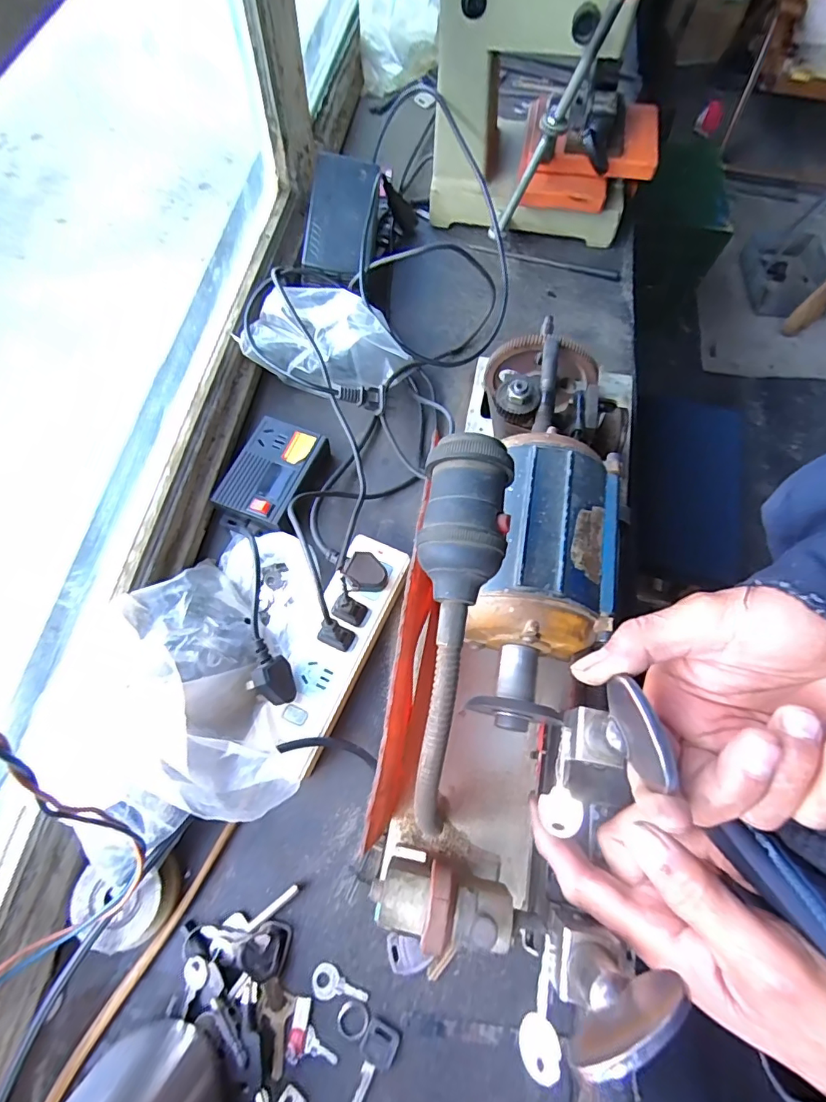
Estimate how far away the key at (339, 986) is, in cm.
33.8
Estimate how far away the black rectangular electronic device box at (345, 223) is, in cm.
52.3
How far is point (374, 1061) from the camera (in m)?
0.32
